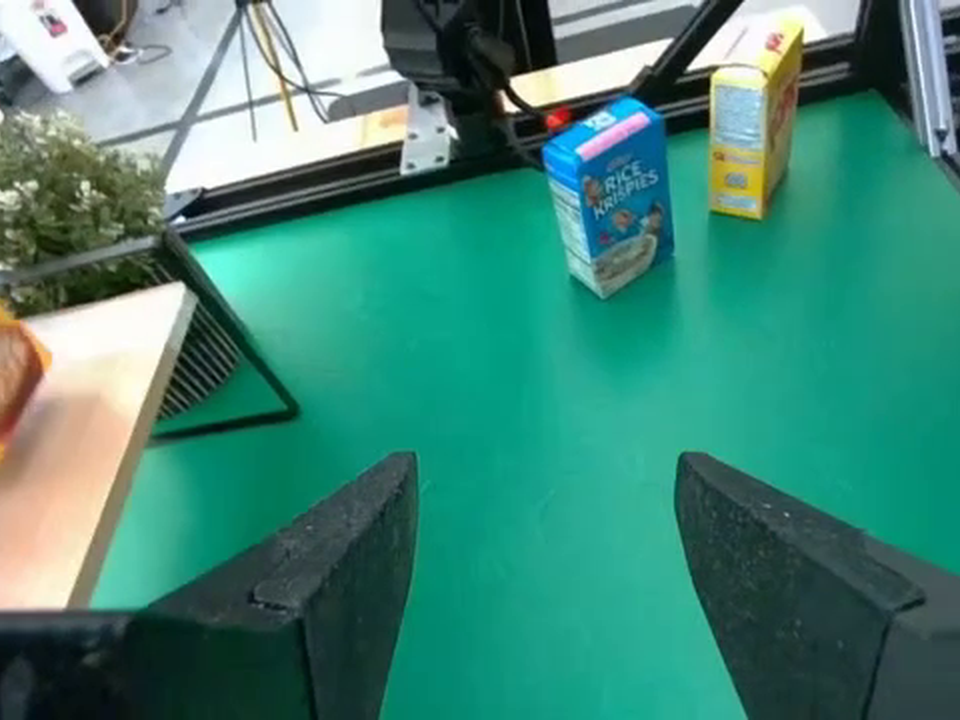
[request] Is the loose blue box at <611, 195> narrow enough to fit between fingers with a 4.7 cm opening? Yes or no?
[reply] No
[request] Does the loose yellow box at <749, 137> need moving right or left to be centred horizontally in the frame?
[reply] left
